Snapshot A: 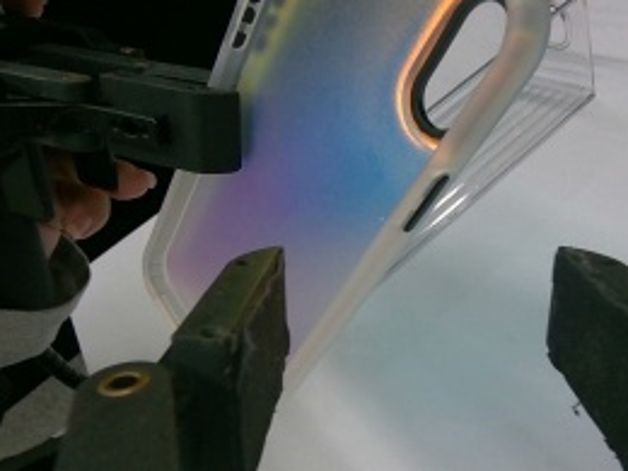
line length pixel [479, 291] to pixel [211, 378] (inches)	8.8
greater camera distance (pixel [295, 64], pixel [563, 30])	pixel [563, 30]
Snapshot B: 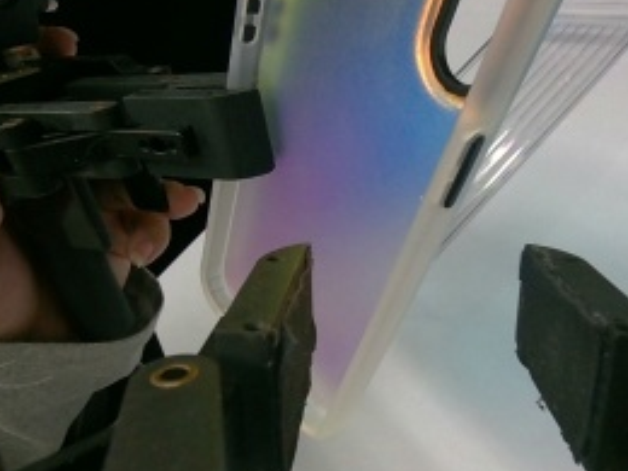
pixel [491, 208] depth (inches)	11.5
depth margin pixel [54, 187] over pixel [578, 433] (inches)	4.2
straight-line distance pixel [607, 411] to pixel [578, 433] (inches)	0.3
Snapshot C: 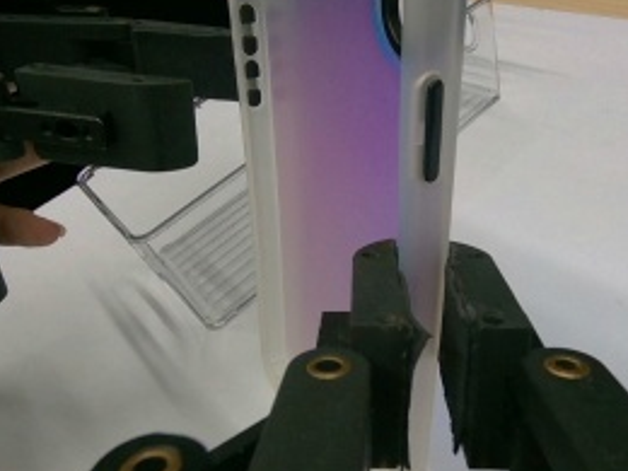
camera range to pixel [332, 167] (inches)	4.7
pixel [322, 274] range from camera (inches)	5.7
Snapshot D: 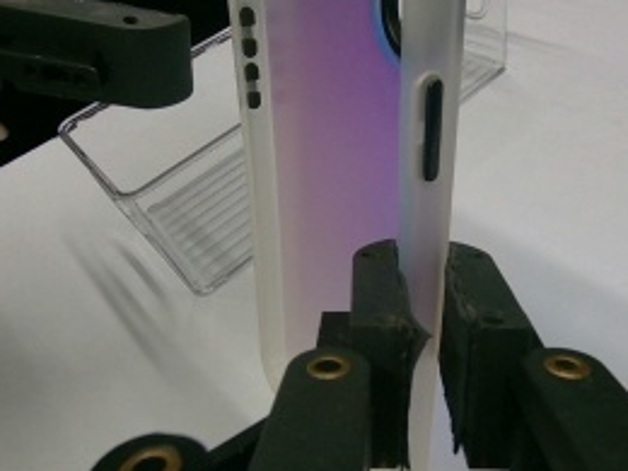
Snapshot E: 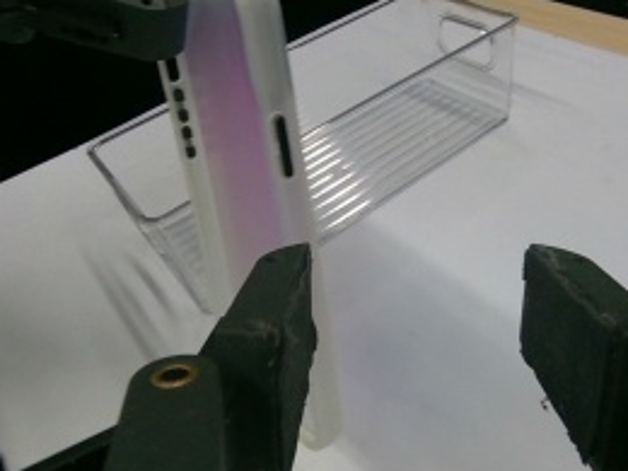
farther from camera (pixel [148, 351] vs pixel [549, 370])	pixel [148, 351]
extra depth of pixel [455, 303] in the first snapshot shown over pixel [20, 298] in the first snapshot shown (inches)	1.9
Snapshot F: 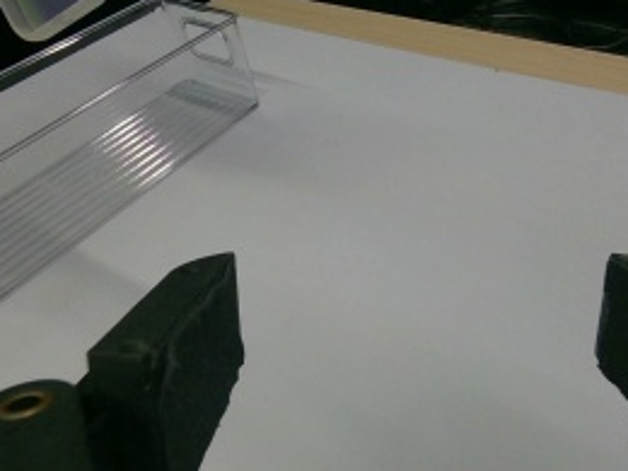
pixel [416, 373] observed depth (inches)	9.5
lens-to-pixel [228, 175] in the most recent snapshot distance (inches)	14.8
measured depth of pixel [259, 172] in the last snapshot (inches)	14.6
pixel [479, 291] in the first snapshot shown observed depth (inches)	10.5
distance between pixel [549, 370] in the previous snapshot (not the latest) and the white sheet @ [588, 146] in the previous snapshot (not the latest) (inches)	11.6
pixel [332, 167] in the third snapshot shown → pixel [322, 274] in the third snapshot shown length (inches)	1.4
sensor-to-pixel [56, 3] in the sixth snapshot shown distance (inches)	10.7
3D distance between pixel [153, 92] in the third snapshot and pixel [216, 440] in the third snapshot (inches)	6.5
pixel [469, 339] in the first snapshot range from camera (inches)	9.8
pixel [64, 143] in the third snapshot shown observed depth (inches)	5.7
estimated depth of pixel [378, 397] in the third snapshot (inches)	3.0
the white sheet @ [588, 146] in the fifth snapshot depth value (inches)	12.9
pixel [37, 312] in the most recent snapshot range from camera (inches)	12.3
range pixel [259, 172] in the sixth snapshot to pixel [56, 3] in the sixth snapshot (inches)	5.9
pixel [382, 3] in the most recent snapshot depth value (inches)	64.2
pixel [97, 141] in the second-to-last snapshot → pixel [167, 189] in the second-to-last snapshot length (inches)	2.9
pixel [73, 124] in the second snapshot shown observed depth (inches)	6.6
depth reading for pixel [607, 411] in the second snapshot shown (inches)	2.7
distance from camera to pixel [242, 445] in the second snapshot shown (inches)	2.9
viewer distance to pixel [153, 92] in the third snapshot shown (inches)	5.6
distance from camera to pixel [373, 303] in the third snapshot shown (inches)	3.2
